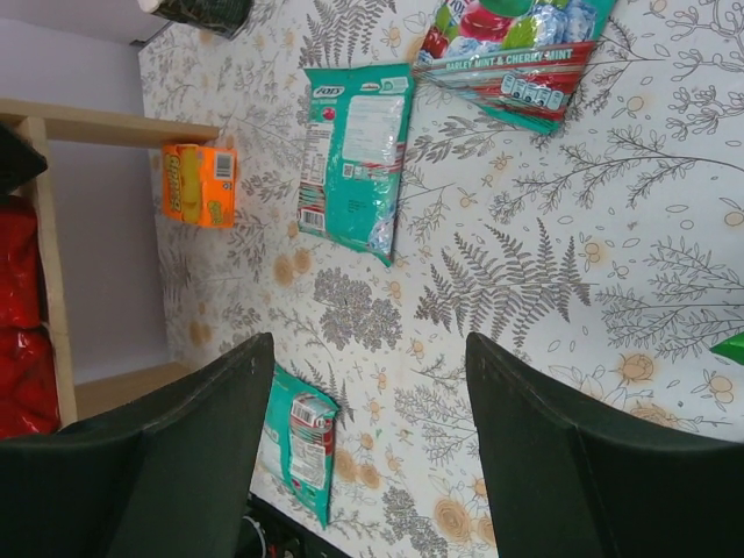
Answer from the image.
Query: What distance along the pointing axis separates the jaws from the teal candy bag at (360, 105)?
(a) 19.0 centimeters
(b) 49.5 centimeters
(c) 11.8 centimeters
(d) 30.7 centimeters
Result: d
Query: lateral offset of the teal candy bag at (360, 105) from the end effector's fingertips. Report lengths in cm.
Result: left by 1.0 centimeters
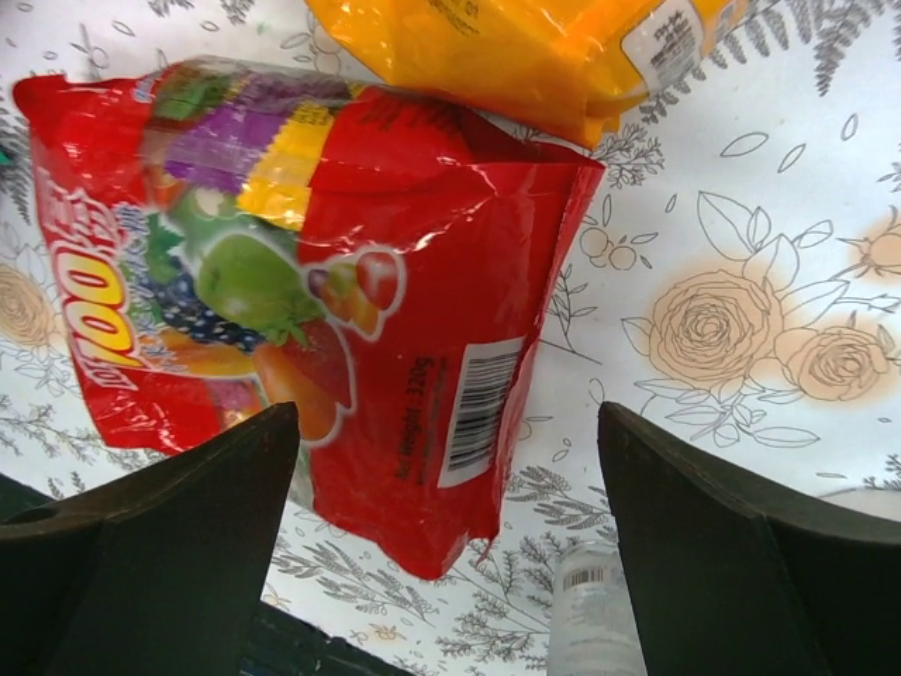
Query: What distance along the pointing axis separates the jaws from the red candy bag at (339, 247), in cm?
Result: 2.0 centimeters
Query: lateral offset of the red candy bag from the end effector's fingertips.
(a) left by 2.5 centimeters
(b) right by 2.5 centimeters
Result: a
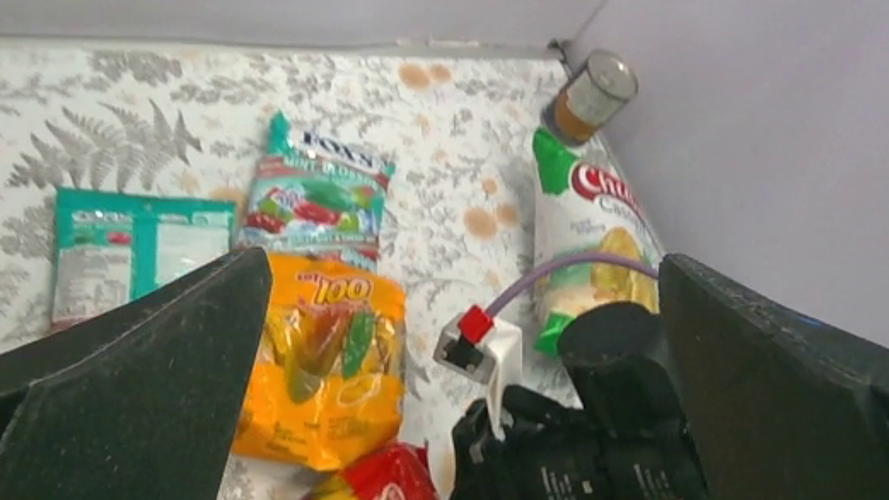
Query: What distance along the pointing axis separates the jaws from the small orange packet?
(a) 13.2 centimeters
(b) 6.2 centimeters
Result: a
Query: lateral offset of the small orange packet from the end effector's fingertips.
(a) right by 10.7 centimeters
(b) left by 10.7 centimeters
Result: b
